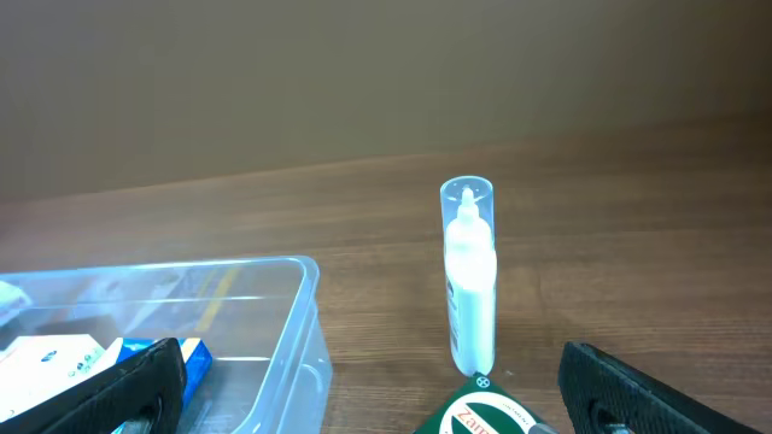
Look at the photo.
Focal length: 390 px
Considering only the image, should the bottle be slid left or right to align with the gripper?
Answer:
Left
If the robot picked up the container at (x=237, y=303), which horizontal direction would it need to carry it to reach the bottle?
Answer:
Right
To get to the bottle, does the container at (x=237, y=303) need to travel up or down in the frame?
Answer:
Up
